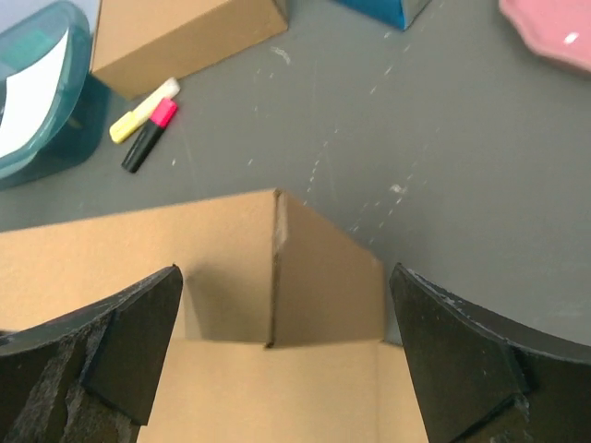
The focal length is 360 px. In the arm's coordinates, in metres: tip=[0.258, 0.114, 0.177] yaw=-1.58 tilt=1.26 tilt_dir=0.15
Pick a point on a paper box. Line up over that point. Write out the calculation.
Paper box: at (150, 41)
Going straight down, the gripper lands at: (286, 273)
Offset right in the picture ≈ -0.227 m
Offset up in the picture ≈ 0.318 m
Picture right, in the arm's axes = (cos(yaw), sin(yaw)) = (cos(-1.58), sin(-1.58)) = (-0.009, -1.000)
Picture up, in the arm's axes = (-sin(yaw), cos(yaw)) = (1.000, -0.009)
Move = offset right * picture right + offset up * picture up = -0.227 * (-0.009, -1.000) + 0.318 * (1.000, -0.009) = (0.320, 0.224) m
New position = tip + move = (0.258, 0.114) + (0.320, 0.224) = (0.578, 0.338) m
Length of the move = sqrt(0.320^2 + 0.224^2) = 0.391 m
Lined up to begin with (within 0.02 m)? 0.391 >= 0.02, so no
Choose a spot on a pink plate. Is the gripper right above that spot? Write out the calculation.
Pink plate: at (552, 27)
Going straight down, the gripper lands at: (286, 273)
Offset right in the picture ≈ 0.155 m
Offset up in the picture ≈ 0.205 m
Picture right, in the arm's axes = (cos(yaw), sin(yaw)) = (cos(-1.58), sin(-1.58)) = (-0.009, -1.000)
Picture up, in the arm's axes = (-sin(yaw), cos(yaw)) = (1.000, -0.009)
Move = offset right * picture right + offset up * picture up = 0.155 * (-0.009, -1.000) + 0.205 * (1.000, -0.009) = (0.204, -0.157) m
New position = tip + move = (0.258, 0.114) + (0.204, -0.157) = (0.462, -0.043) m
Length of the move = sqrt(0.204^2 + (-0.157)^2) = 0.257 m
Lined up (within 0.02 m)? 0.257 >= 0.02, so no
